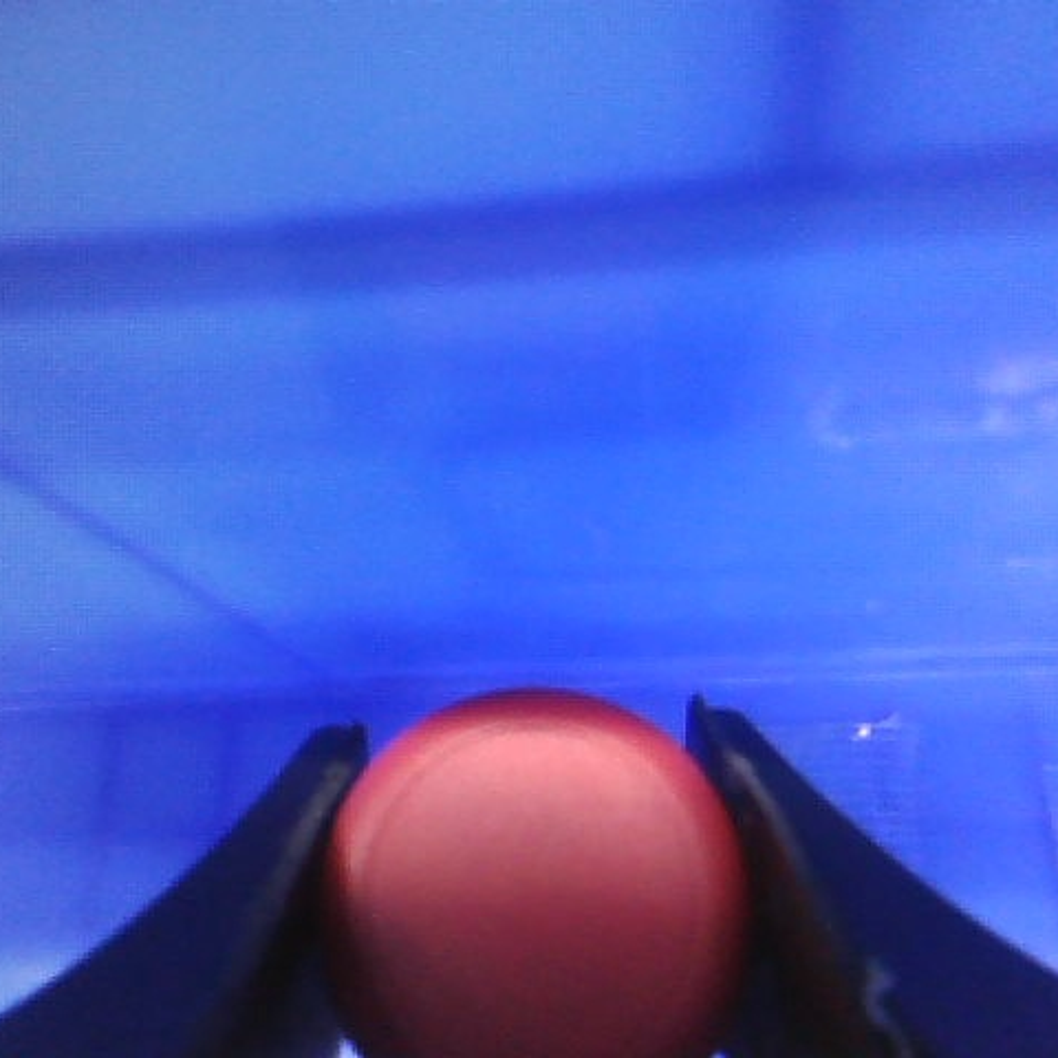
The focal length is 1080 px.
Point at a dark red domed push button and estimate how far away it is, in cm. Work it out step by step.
Position in the image: (536, 893)
Opposite edges: (327, 873), (743, 873)
Size in pixels = 743 - 327 = 416 px
Real size: about 3.4 cm
Distance from the camera = focal length * real size / size in pixels = 1080 * 3.4 / 416 = 8.8 cm
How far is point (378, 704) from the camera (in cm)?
18.6
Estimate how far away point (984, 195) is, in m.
0.068
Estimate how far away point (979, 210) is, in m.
0.069
